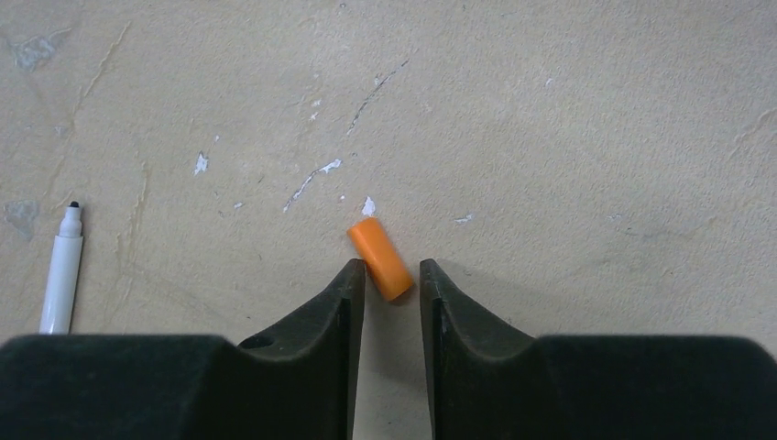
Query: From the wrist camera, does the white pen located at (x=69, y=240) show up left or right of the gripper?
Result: left
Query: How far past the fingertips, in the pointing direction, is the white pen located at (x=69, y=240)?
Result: 1.4 cm
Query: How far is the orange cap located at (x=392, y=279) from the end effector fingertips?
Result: 0.4 cm
